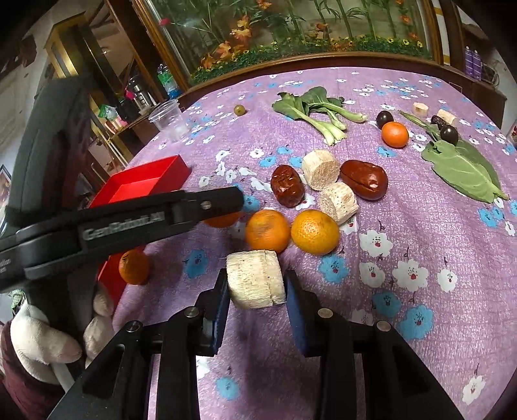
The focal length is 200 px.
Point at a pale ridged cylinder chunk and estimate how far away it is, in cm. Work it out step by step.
Position in the image: (255, 279)
Endpoints: (228, 284), (282, 274)
Apparent size = sqrt((282 - 228)**2 + (284 - 274)**2) = 55 px
Actual size ~ 3.2 cm
Depth = focal length * actual size / apparent size = 200 * 3.2 / 55 = 11.6 cm
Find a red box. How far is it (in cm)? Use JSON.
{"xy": [145, 184], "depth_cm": 31.0}
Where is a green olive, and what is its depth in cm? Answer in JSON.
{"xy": [239, 110], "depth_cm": 34.8}
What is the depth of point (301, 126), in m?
0.253
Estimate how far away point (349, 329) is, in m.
0.063
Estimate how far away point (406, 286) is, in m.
0.099
